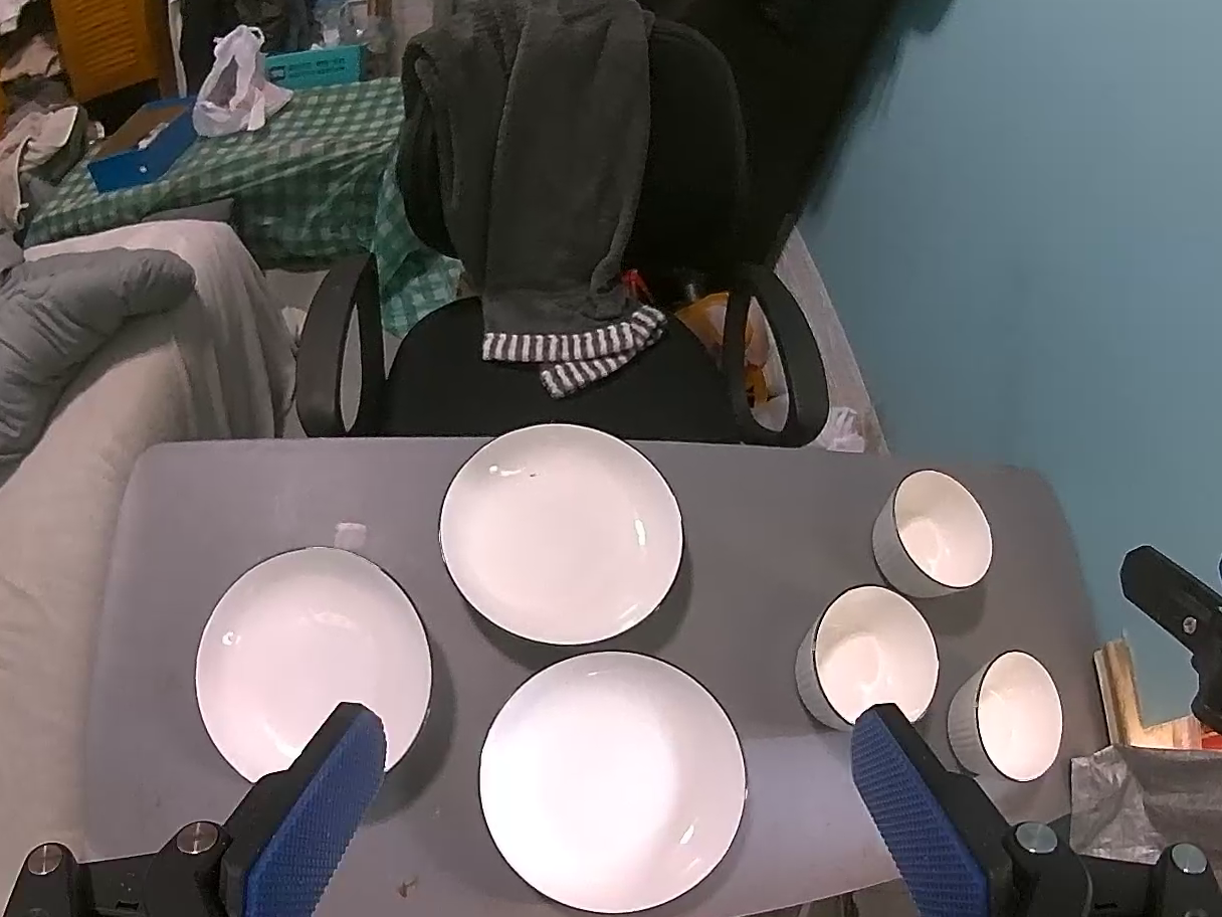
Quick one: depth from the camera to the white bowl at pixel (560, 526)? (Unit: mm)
430
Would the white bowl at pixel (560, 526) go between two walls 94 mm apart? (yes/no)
no
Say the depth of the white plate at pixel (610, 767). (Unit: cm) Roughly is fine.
37
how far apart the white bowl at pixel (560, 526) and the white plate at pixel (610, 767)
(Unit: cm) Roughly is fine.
17
